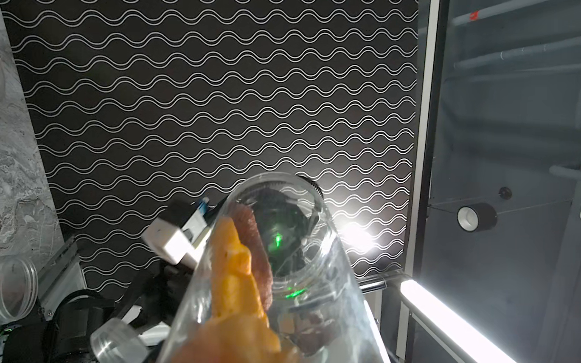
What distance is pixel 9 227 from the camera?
43.5 cm

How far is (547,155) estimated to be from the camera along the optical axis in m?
1.97

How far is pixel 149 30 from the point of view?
604mm

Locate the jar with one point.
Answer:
(332,303)

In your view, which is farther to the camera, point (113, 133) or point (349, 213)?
point (349, 213)

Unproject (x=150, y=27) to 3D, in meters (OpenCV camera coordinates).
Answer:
(-0.302, -0.309, 0.604)

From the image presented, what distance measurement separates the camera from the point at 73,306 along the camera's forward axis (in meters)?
0.39

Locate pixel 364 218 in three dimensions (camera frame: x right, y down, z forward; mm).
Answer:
(216, 102, 862)

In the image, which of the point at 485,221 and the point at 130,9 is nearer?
the point at 130,9

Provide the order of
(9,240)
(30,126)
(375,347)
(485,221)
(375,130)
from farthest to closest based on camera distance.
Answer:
(485,221)
(375,130)
(30,126)
(9,240)
(375,347)

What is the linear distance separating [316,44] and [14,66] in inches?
24.63

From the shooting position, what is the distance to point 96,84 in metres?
0.59

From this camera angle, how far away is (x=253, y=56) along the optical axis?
26.74 inches

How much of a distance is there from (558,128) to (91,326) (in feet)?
8.25

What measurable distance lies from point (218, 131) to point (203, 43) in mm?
184

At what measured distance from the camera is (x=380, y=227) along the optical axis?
0.89 m

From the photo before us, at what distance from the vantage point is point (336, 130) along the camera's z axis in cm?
77.7

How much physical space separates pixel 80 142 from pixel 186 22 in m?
0.34
